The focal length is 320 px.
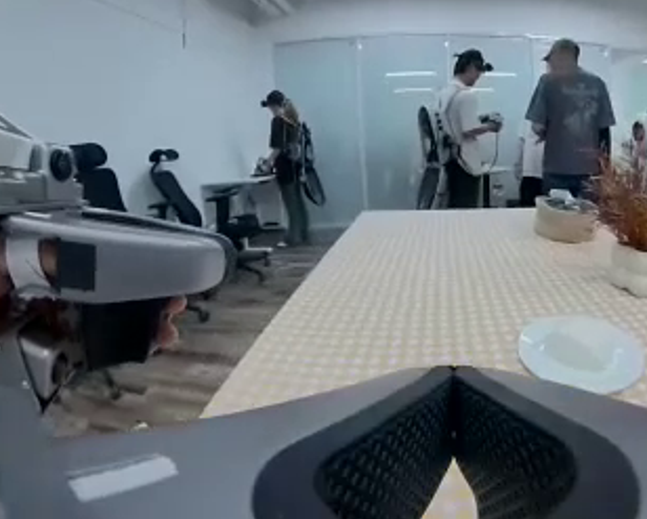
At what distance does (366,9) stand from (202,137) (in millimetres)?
2313

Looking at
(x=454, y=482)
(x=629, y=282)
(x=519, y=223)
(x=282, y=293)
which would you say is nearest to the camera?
(x=454, y=482)

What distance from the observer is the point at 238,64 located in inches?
132.25

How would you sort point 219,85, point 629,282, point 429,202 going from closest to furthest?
point 629,282
point 429,202
point 219,85

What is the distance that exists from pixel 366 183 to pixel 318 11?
2.19 meters

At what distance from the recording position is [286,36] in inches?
136.70

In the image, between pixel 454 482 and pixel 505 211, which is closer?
pixel 454 482

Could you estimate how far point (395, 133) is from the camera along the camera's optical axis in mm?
3495

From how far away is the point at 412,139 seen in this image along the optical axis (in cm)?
346.0

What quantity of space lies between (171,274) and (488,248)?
0.68m

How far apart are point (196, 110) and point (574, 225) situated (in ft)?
10.50

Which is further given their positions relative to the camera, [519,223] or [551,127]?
[551,127]

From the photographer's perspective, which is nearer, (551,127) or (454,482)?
(454,482)

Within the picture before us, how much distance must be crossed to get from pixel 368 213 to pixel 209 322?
1.58 meters

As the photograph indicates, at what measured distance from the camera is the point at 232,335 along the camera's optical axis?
2099mm

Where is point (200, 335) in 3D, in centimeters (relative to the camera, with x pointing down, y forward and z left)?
(47.4, 213.2, 78.3)

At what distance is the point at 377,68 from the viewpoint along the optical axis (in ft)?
10.81

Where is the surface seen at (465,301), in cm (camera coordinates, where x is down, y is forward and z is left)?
(7.2, 46.7, -21.5)

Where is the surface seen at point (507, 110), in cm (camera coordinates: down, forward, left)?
(-174.3, 297.5, -203.4)

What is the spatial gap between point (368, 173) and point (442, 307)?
3.50m

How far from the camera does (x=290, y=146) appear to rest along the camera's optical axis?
3.01 m

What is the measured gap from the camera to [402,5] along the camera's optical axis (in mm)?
2928

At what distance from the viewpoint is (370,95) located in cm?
343.2
